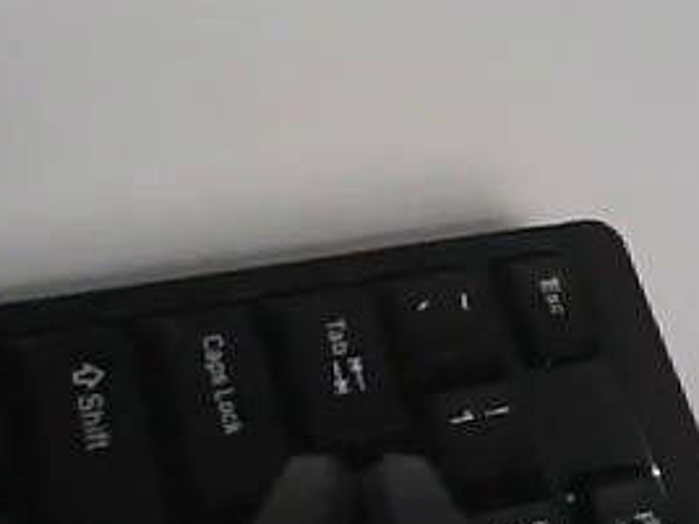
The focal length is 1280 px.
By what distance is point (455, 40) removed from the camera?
0.255 meters

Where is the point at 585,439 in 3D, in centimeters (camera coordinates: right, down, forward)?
(3.7, 2.8, 20.0)

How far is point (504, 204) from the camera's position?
0.792 feet

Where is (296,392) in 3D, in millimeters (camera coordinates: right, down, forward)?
(-8, 19, 188)

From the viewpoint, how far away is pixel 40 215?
211 millimetres

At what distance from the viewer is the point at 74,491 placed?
0.567ft

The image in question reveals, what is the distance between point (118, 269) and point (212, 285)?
2.3 cm

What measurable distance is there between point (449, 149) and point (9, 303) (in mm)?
92

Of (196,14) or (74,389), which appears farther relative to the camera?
(196,14)

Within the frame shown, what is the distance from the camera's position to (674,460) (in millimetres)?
202

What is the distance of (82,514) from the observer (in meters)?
0.172

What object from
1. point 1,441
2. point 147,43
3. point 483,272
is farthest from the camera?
point 147,43

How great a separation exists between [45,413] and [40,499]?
12mm

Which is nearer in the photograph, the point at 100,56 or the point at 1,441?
the point at 1,441

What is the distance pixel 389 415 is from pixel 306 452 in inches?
0.56

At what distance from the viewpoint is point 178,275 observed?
0.214 meters

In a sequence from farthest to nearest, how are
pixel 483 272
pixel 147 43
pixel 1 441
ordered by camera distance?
pixel 147 43
pixel 483 272
pixel 1 441

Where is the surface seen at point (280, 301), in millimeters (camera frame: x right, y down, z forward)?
(-11, 6, 195)

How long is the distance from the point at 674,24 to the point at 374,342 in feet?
0.396

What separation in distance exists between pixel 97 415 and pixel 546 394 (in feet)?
0.230

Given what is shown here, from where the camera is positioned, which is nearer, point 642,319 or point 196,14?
point 642,319

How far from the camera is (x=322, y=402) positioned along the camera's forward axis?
0.188 metres

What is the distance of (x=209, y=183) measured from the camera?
0.224m
